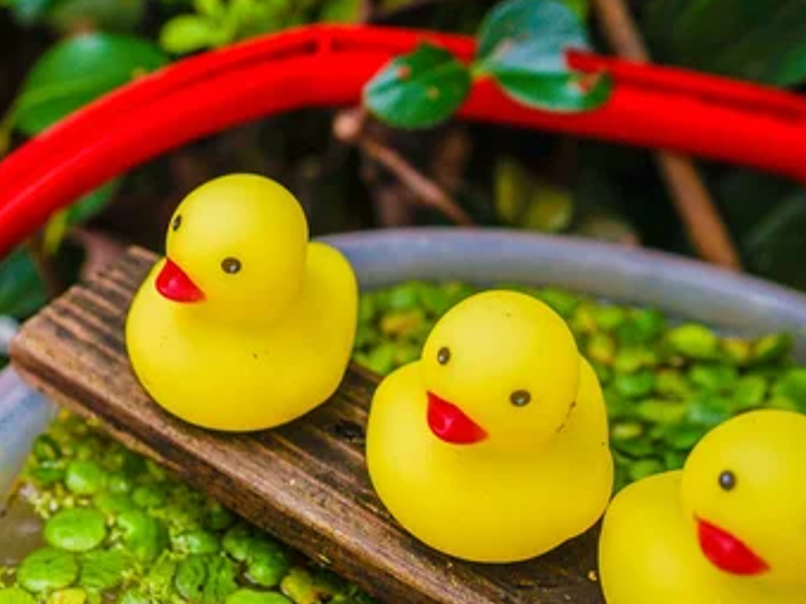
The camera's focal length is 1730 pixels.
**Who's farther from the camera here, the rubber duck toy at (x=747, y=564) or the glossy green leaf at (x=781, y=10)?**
the glossy green leaf

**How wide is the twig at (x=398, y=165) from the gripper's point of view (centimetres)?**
approx. 0.4 centimetres

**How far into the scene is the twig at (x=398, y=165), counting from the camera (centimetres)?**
approx. 41.3 centimetres

